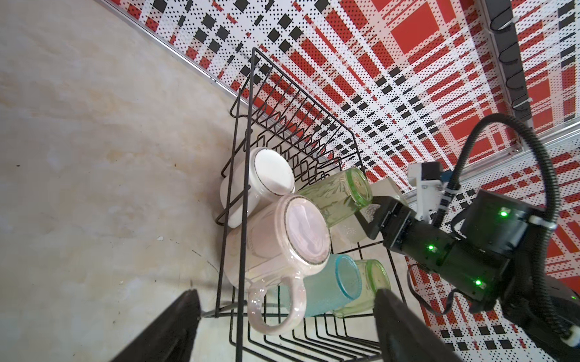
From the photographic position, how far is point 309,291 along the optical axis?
11.73 inches

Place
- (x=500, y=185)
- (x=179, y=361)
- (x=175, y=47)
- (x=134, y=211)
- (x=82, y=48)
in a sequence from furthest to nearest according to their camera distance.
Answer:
(x=500, y=185) > (x=175, y=47) > (x=82, y=48) > (x=134, y=211) > (x=179, y=361)

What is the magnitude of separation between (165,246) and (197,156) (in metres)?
0.141

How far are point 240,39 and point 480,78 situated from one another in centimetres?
56.3

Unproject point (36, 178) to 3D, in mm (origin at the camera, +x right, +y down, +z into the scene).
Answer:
(-246, -2, 213)

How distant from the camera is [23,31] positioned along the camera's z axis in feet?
0.837

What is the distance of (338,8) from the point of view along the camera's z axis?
1.372 ft

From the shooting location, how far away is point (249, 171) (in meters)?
0.277

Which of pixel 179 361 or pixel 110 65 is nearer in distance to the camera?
pixel 179 361

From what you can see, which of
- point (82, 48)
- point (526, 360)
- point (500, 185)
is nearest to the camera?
point (82, 48)

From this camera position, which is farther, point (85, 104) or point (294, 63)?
point (294, 63)

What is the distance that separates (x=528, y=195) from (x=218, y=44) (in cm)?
93.5

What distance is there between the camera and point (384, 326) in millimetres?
86

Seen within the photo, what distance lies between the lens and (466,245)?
0.301 metres

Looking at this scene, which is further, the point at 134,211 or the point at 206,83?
the point at 206,83

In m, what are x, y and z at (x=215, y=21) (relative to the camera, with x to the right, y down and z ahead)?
(-0.147, -0.293, 0.430)

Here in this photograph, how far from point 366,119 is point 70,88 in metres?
0.615

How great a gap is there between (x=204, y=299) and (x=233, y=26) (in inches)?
17.93

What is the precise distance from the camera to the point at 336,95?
57.5cm

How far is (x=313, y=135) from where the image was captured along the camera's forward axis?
0.682 metres

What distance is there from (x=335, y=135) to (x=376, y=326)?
63.0cm

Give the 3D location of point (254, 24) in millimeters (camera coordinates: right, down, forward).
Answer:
(-70, -291, 436)

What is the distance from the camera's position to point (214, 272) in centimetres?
29.8
